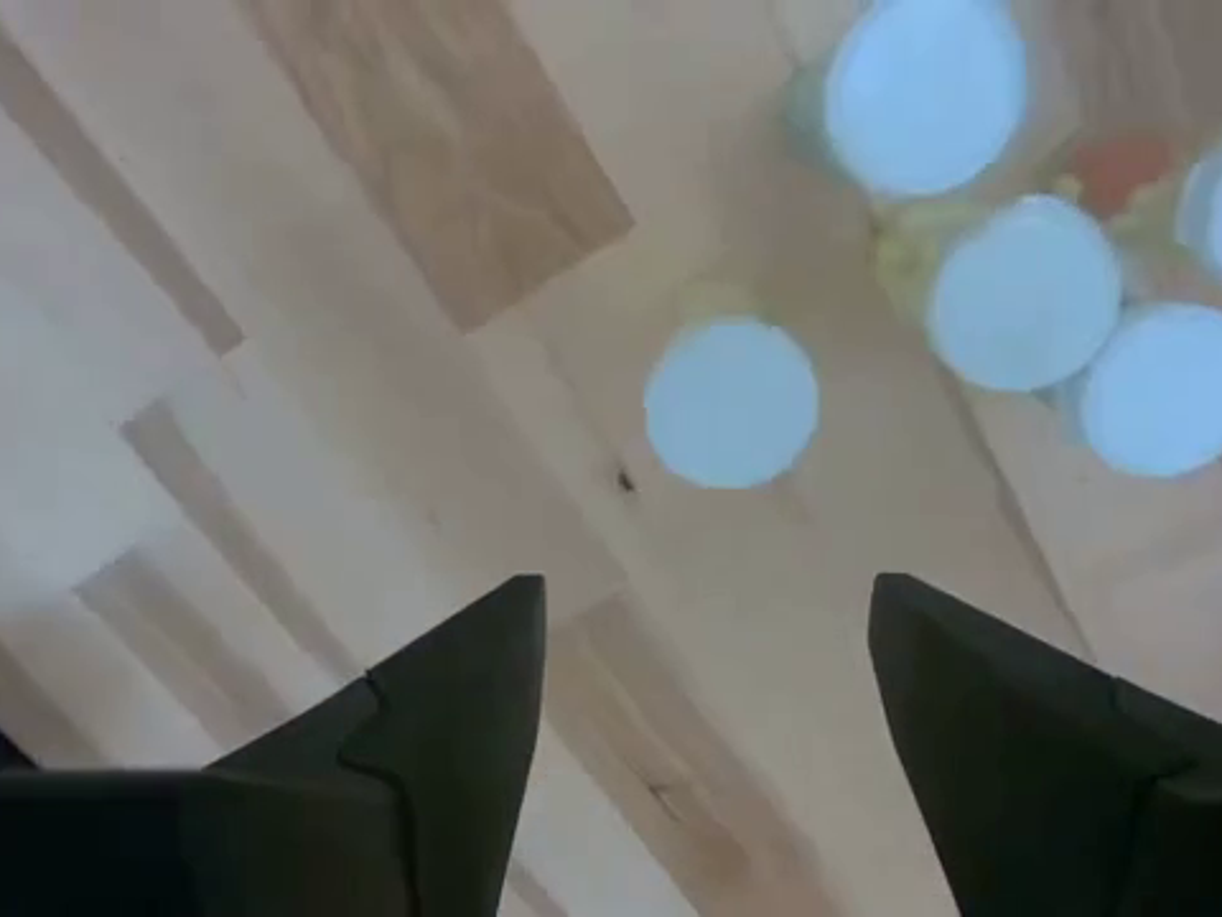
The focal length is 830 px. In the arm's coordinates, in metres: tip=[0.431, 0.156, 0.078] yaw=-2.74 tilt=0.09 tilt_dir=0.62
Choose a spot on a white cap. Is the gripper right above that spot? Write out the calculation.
White cap: at (734, 396)
Where the gripper would land: (718, 403)
Gap right in the image ≈ 0.002 m
Gap up in the image ≈ 0.021 m
Image right, in the arm's axes = (cos(yaw), sin(yaw)) = (cos(-2.74), sin(-2.74)) = (-0.920, -0.391)
Image up, in the arm's axes = (-sin(yaw), cos(yaw)) = (0.391, -0.920)
Move = gap right × image right + gap up × image up = 0.002 × (-0.920, -0.391) + 0.021 × (0.391, -0.920) = (0.006, -0.020) m
Goal = tip + move = (0.431, 0.156) + (0.006, -0.020) = (0.437, 0.136) m
Length of the move = √(0.006² + (-0.020)²) = 0.021 m
Lined up (within 0.02 m)? 0.021 ≥ 0.02, so no
